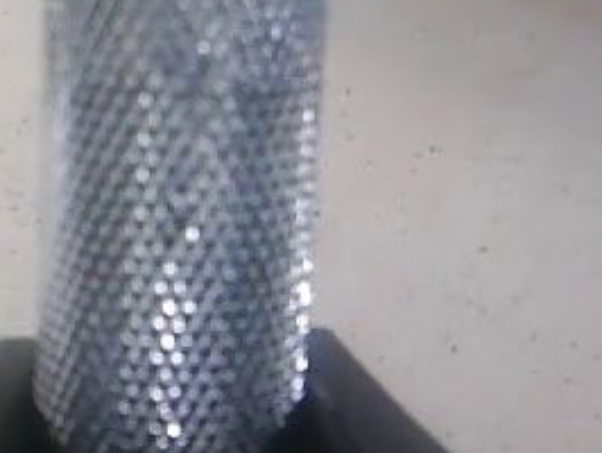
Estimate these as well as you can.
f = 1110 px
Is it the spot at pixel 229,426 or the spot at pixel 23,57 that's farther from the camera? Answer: the spot at pixel 23,57
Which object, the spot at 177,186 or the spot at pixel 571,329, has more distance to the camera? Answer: the spot at pixel 571,329
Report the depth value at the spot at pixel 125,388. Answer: 3.7 in
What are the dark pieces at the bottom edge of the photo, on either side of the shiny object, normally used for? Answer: Gripping and holding objects
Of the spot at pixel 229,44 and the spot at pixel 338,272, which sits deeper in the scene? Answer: the spot at pixel 338,272
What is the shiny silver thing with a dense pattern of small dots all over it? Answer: A textured, metallic-looking cylinder
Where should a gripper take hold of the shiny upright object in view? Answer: Around its sides, across its width
